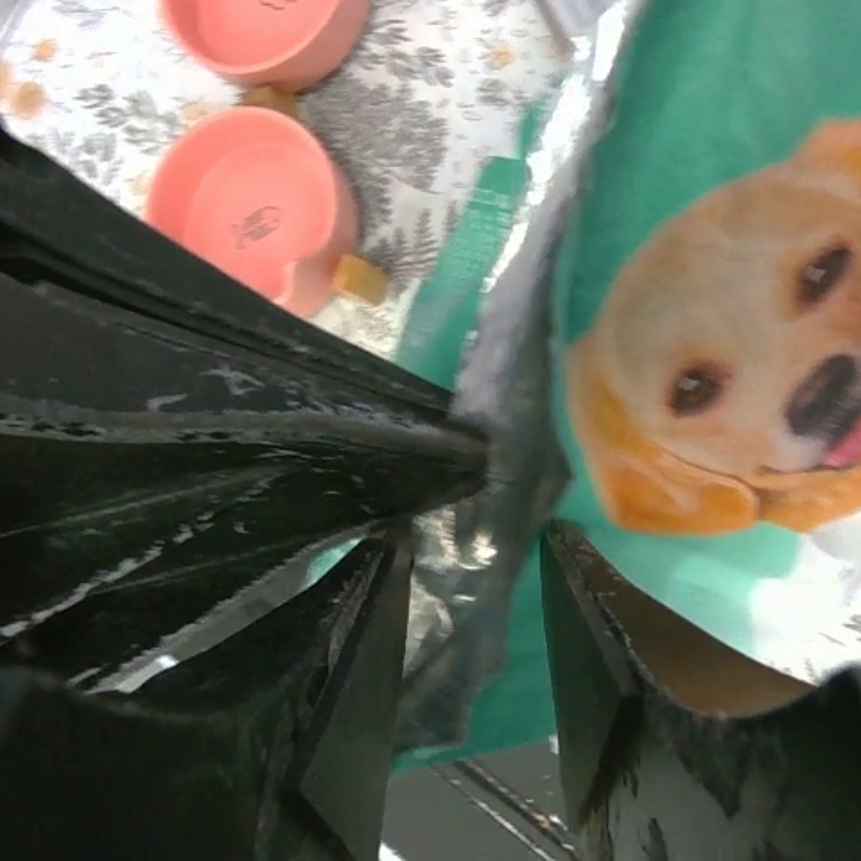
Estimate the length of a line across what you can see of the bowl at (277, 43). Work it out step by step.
Actual size ≈ 10.3 cm
Opposite edges: (183, 45), (354, 45)
Size in pixels = 354 - 183 = 171 px
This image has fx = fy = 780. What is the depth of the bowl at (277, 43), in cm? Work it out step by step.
Depth = focal length × actual size / size in pixels = 780 × 10.3 / 171 = 47.0 cm
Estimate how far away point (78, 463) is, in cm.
9.2
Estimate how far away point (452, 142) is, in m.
0.48
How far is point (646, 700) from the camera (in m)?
0.06
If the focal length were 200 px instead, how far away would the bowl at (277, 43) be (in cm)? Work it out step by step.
Depth = focal length × actual size / size in pixels = 200 × 10.3 / 171 = 12.0 cm
